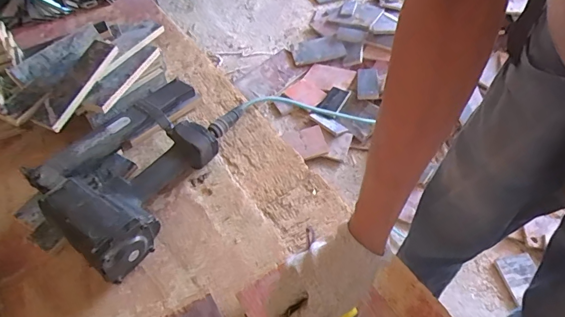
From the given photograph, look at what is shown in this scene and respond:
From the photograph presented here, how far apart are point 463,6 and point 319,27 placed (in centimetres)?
179.9

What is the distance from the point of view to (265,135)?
0.71 m

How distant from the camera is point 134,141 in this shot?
2.236ft

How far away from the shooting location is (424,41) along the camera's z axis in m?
0.33

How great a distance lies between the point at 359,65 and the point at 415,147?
145.9 cm

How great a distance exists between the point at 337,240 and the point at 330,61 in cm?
152.4

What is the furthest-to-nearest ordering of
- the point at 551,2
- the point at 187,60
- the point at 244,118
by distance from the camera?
1. the point at 187,60
2. the point at 244,118
3. the point at 551,2

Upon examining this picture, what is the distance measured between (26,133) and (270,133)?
0.41 m

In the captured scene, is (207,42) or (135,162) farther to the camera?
(207,42)

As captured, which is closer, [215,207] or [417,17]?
[417,17]

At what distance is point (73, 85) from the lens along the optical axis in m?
0.66

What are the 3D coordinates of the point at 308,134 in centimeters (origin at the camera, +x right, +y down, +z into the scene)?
(9.7, -9.1, 151.0)

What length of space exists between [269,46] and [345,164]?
810 millimetres

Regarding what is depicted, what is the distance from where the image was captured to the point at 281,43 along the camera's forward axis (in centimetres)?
197.9

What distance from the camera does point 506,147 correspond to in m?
0.50

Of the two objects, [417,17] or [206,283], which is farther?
[206,283]

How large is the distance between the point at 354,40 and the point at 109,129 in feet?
4.89

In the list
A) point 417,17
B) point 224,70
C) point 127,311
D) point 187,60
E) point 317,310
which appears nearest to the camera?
point 417,17

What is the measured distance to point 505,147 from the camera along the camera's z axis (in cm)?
50.2

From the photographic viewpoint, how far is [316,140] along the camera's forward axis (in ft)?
4.92

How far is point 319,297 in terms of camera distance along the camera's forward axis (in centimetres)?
38.1

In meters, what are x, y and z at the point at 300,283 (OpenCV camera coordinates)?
(0.018, 0.122, 0.392)

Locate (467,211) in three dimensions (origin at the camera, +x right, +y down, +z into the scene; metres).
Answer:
(0.285, 0.082, 0.620)
